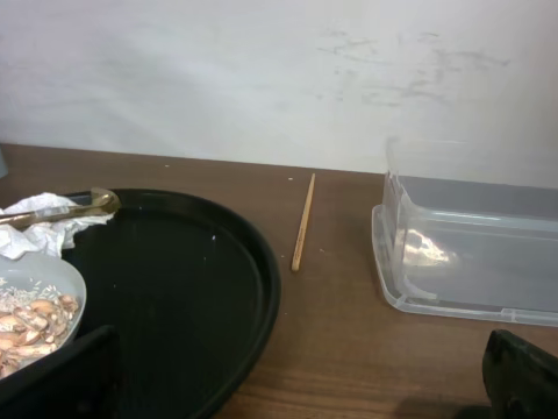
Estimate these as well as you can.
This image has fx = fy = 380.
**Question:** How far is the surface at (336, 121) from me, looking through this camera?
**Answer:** It's roughly 58.0 centimetres from the lens.

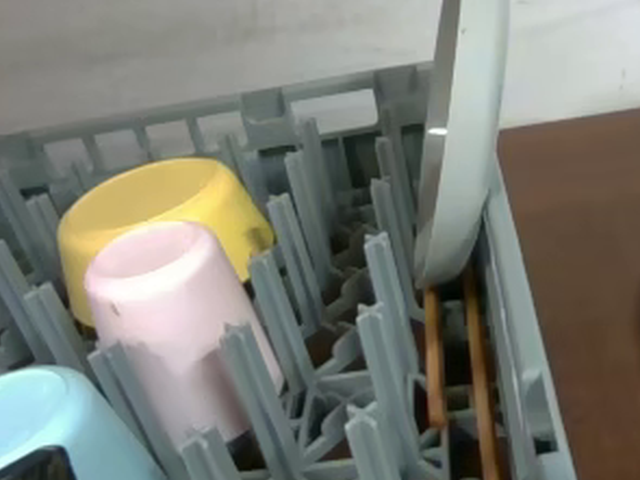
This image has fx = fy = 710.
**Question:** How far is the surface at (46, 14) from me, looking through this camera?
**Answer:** It's roughly 61.6 centimetres from the lens.

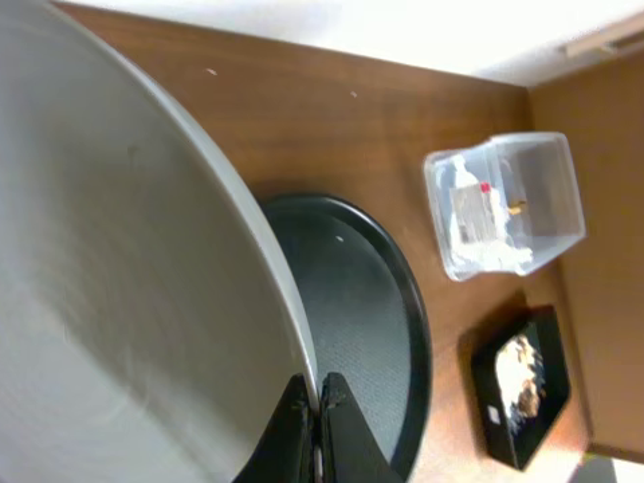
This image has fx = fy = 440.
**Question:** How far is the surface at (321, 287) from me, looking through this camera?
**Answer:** It's roughly 45.9 centimetres from the lens.

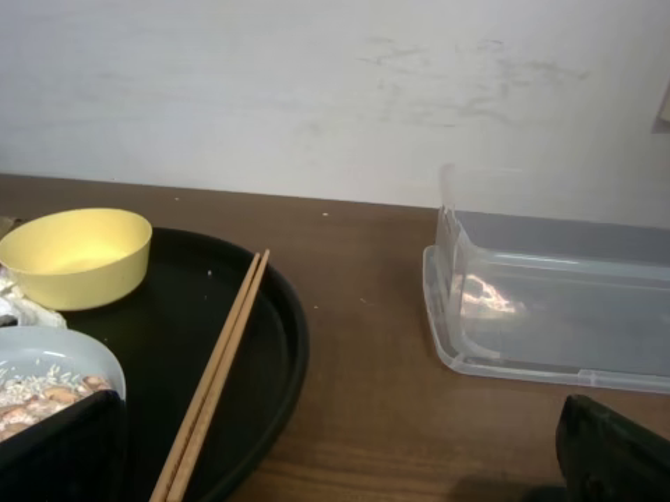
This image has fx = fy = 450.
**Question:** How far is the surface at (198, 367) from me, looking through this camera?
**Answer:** It's roughly 33.7 centimetres from the lens.

